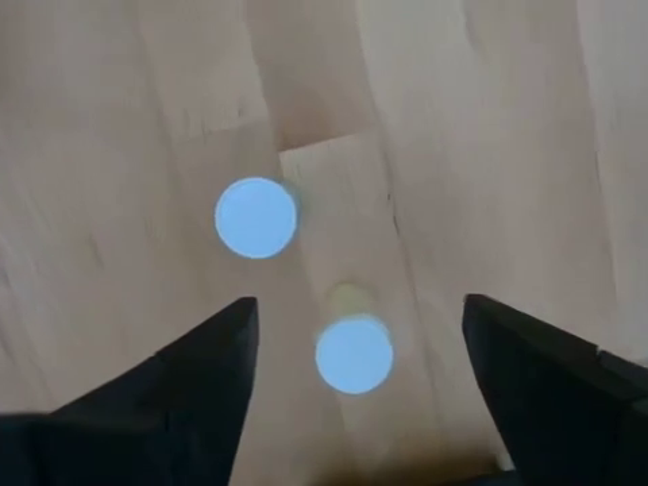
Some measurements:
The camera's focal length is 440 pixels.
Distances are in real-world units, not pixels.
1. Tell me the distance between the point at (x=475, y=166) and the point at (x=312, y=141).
7.5cm
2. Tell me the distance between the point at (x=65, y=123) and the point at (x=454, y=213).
18.2cm
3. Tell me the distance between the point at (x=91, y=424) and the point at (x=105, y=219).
18.4cm
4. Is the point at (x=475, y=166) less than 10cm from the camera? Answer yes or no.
no
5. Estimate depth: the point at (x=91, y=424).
4.0cm
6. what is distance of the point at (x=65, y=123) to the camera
19.7cm
